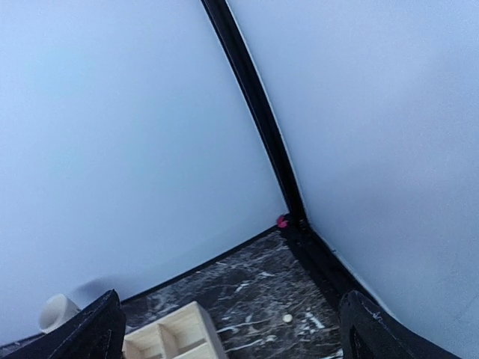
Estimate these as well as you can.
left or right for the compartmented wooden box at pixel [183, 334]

left

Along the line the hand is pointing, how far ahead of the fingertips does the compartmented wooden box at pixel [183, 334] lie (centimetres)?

16.7 centimetres

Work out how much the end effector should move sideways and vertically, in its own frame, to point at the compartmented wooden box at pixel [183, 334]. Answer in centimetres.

8.5 centimetres to the left; 31.8 centimetres down

